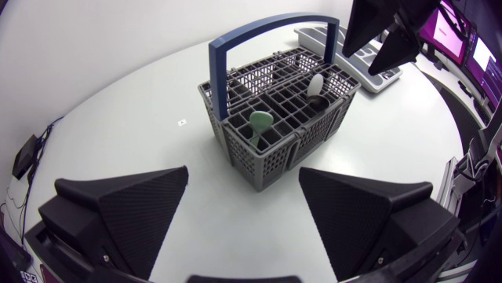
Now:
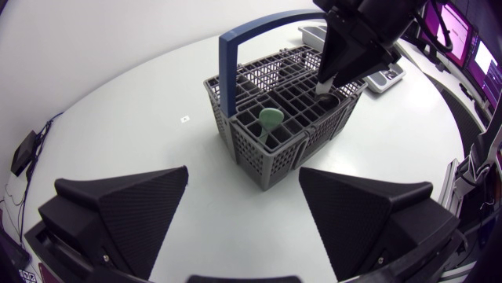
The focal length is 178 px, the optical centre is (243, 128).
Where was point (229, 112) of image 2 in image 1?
[221, 116]
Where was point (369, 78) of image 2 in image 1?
[364, 78]
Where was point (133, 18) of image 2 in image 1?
[131, 23]
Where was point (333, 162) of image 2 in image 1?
[328, 162]
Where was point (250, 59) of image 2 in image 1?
[244, 63]
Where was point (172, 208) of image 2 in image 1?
on the gripper
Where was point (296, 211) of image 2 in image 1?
[292, 211]
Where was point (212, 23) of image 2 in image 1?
[210, 26]
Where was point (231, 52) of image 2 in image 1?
[220, 57]
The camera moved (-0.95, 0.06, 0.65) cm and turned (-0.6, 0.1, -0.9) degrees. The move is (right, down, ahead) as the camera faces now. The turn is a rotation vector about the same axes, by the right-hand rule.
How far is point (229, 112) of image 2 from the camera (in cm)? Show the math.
Same point in image 1: (221, 116)
Lens distortion: small
With the camera's turn undone = (221, 116) rotated by (0.6, -0.1, 0.9) degrees = (221, 114)
Disparity in x = 221 - 229 = -8 px, too small to triangulate
Estimated depth ~ 19.1 cm
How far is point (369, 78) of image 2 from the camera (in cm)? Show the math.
Same point in image 1: (364, 78)
Lens distortion: too large to triangulate
Estimated depth ~ 37.8 cm
